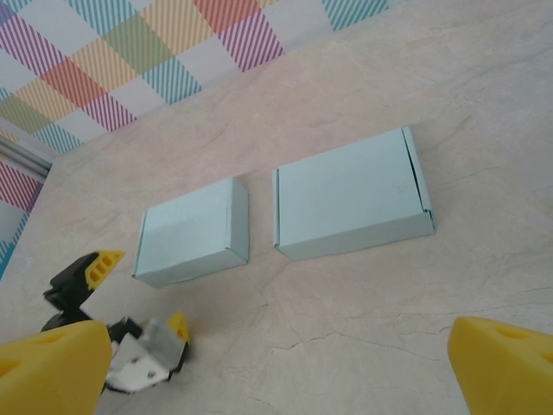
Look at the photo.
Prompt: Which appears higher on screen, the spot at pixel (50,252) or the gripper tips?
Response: the spot at pixel (50,252)

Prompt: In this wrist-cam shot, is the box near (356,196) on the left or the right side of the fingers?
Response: right

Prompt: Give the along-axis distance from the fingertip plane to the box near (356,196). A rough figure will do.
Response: 9 inches

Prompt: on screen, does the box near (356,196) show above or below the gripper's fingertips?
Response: above

